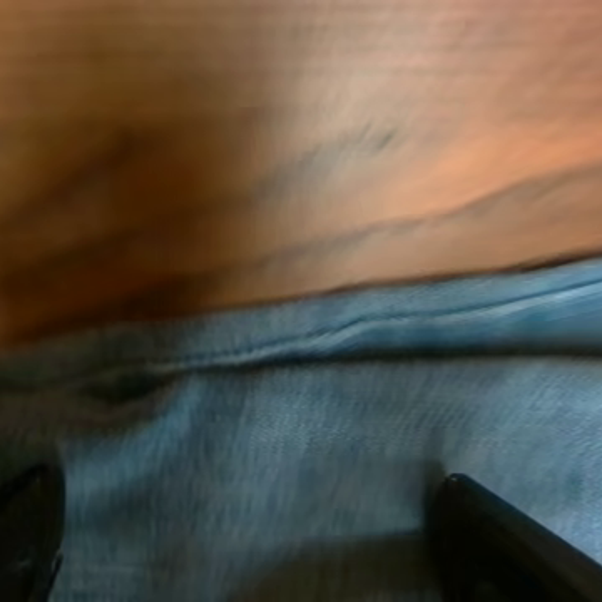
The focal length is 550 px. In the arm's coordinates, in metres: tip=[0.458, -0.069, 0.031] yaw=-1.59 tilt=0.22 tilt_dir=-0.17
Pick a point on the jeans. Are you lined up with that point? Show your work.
Jeans: at (253, 432)
Where the gripper would land: (244, 421)
Gap right in the picture ≈ 0.002 m
Gap up in the picture ≈ -0.003 m
Picture right, in the arm's axes = (cos(yaw), sin(yaw)) = (cos(-1.59), sin(-1.59)) = (-0.019, -1.000)
Picture up, in the arm's axes = (-sin(yaw), cos(yaw)) = (1.000, -0.019)
Move = gap right · picture right + gap up · picture up = 0.002 · (-0.019, -1.000) + (-0.003) · (1.000, -0.019) = (-0.003, -0.002) m
Goal = tip + move = (0.458, -0.069) + (-0.003, -0.002) = (0.455, -0.071) m
Distance to move = √((-0.003)² + (-0.002)²) = 0.004 m
Lined up (within 0.02 m)? 0.004 < 0.02, so yes
